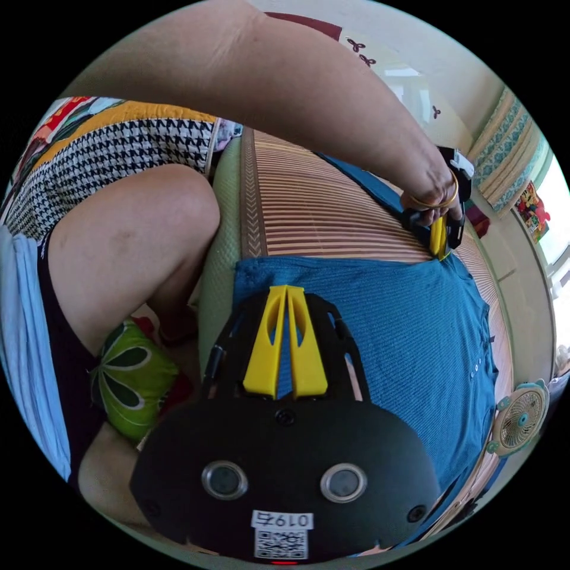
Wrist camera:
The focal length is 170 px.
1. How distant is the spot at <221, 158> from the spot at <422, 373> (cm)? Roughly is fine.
roughly 60 cm
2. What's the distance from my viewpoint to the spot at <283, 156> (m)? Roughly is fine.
roughly 0.33 m
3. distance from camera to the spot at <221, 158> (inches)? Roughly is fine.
roughly 13 in
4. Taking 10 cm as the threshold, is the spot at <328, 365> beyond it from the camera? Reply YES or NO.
NO
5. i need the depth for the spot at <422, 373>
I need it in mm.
roughly 177 mm
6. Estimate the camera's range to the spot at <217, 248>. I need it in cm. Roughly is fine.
roughly 22 cm
